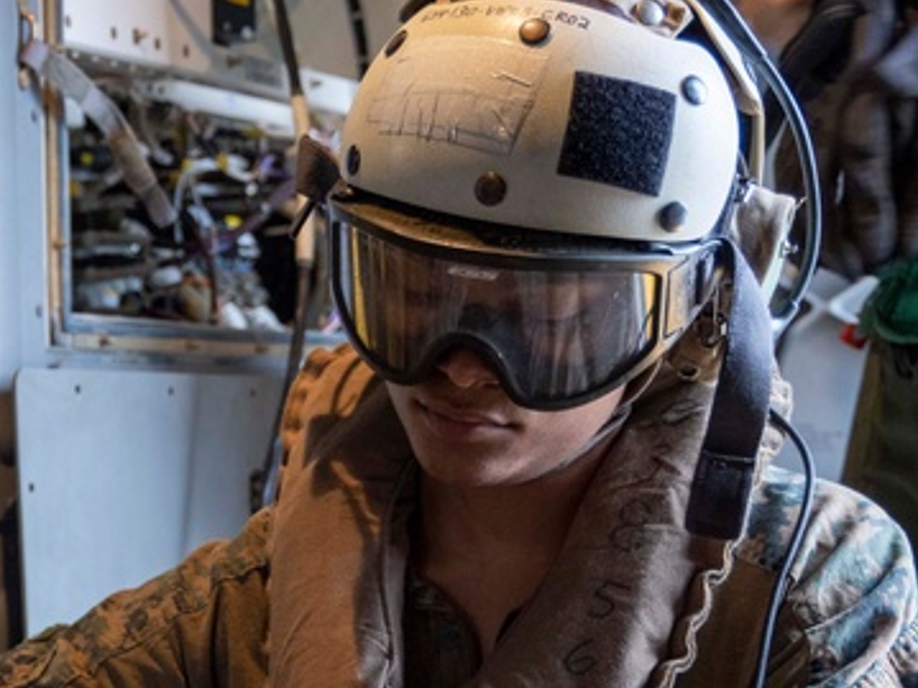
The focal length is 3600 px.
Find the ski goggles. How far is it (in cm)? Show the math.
Location: (507, 303)
Edges: (338, 282), (686, 323)
Apparent size = sqrt((686 - 338)**2 + (323 - 282)**2) = 350 px
Real size ~ 18.6 cm
Depth = focal length * real size / apparent size = 3600 * 18.6 / 350 = 191.3 cm
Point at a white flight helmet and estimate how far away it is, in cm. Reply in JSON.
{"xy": [538, 175], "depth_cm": 188.7}
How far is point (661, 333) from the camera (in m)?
1.920
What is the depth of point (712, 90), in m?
1.912
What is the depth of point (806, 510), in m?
1.950
